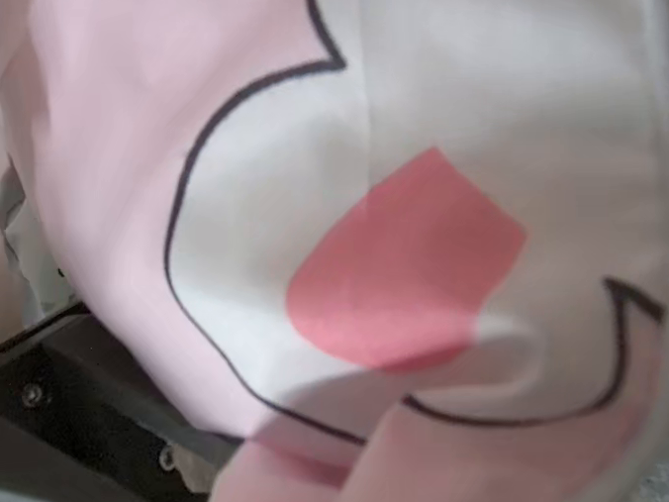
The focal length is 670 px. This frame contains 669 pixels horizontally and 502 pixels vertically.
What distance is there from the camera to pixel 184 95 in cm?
10.3

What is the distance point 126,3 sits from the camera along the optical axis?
0.359 feet

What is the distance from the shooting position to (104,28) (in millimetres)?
115

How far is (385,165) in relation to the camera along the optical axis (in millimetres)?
85

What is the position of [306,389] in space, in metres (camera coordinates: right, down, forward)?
(-0.005, 0.019, 0.100)

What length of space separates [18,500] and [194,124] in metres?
0.076

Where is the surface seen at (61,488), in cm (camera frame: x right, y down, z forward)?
(-5.2, 4.2, 11.9)

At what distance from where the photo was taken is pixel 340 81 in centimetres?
8.6

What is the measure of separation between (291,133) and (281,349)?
0.030 meters

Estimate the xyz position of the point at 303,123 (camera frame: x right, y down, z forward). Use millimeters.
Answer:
(-5, -16, 90)

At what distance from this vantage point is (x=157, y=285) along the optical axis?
0.387ft

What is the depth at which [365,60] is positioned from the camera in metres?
0.084

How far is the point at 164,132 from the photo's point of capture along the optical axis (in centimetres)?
10.7

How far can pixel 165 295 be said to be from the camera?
4.64 inches
